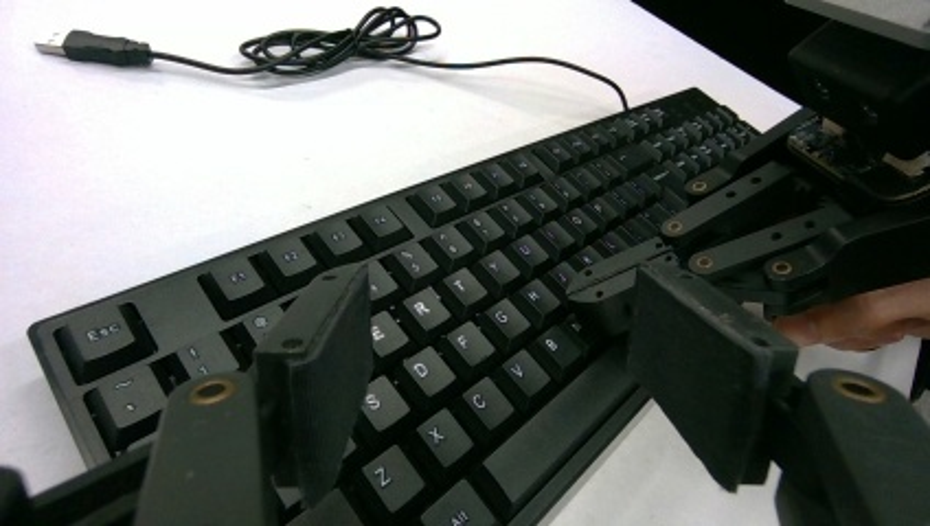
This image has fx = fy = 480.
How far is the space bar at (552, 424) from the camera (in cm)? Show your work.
Physical size ~ 1.6 cm
Edges: (540, 412), (576, 448)
Apparent size = sqrt((576 - 540)**2 + (448 - 412)**2) = 51 px
Distance from the camera = focal length * physical size / apparent size = 480 * 1.6 / 51 = 15.1 cm
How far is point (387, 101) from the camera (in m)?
0.28
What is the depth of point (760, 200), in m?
0.18
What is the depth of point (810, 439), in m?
0.06
